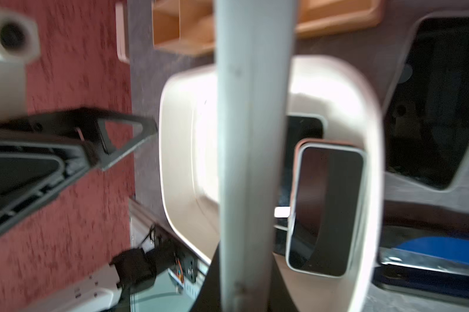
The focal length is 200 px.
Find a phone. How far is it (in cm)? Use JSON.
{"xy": [330, 164], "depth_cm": 23.8}
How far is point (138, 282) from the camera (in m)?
0.429
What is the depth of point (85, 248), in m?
0.661
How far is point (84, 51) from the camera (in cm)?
61.1
